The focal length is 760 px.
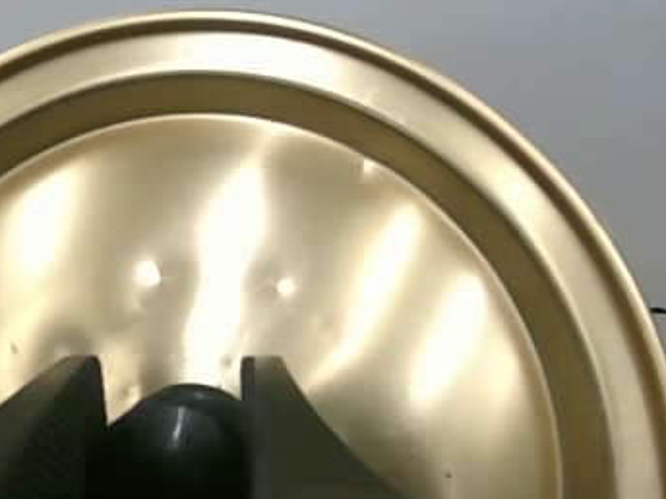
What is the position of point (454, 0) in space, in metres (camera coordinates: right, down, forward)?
(0.080, -0.167, 0.503)

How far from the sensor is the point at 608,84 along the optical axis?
0.510 m

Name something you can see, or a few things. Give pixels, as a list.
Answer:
- lid [260,180]

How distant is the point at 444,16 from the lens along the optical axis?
50.9 cm

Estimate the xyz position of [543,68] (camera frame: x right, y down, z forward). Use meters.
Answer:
(0.140, -0.122, 0.513)

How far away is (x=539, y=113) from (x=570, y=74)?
1.29 inches

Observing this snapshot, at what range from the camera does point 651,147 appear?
1.725ft

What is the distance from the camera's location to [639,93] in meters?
0.509

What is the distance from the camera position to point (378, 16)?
51.7 cm

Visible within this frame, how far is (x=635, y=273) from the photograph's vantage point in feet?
1.879

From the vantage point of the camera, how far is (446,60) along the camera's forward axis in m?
0.523

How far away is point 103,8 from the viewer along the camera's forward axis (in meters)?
0.553
